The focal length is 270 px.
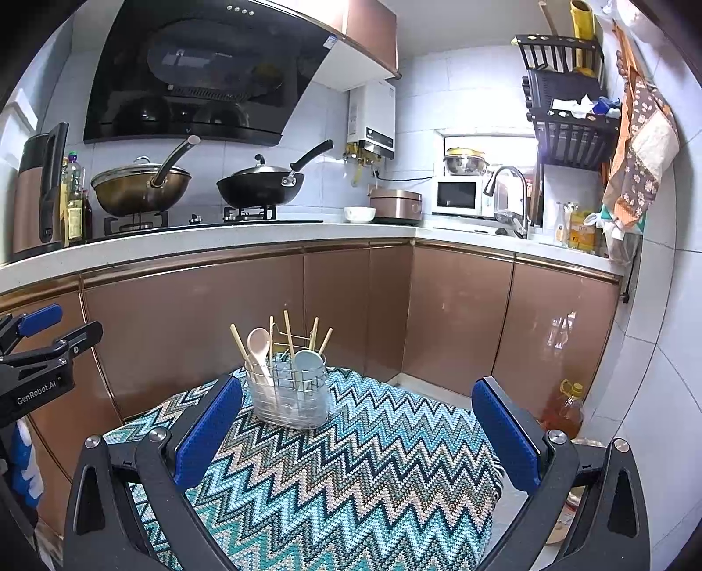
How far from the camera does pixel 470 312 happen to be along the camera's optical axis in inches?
41.51

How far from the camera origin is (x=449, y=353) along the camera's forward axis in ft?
3.79

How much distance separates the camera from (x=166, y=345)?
469 mm

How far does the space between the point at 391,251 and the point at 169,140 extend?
1.03 meters

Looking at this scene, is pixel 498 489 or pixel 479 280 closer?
pixel 498 489

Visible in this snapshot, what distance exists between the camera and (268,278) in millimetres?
651

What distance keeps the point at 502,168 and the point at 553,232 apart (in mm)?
466

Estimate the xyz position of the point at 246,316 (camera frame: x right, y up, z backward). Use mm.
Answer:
(-270, -43, -621)

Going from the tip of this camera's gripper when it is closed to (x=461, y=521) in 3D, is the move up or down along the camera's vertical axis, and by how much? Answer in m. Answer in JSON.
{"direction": "down", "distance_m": 0.256}

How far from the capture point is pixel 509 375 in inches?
38.19

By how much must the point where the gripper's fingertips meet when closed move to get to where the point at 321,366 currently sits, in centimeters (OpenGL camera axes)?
(-5.8, -7.0, -29.3)

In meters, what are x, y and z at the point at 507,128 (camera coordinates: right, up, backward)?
(0.904, 1.021, -1.202)

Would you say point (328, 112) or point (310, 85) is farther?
point (328, 112)

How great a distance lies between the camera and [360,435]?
17.18 inches

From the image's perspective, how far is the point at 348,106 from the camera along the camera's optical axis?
138.5 centimetres

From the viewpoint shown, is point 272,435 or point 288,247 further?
point 288,247

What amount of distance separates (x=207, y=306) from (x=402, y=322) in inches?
35.47

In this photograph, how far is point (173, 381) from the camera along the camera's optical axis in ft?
1.61

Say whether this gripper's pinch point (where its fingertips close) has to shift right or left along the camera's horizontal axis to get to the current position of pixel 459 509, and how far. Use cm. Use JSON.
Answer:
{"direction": "right", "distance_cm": 13.8}

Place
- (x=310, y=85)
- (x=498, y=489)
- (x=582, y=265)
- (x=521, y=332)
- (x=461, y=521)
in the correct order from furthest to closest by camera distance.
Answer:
(x=310, y=85) > (x=521, y=332) > (x=582, y=265) > (x=498, y=489) > (x=461, y=521)

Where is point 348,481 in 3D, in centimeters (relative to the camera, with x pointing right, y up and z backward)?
(-1.3, -26.8, -33.4)

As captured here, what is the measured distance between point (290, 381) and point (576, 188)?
63.01 inches

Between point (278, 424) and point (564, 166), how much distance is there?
5.574 feet

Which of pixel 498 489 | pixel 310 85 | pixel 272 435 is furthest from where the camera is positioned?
pixel 310 85

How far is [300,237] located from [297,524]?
0.63 meters

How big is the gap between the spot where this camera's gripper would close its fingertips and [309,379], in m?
0.31

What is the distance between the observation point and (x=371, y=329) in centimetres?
105.7
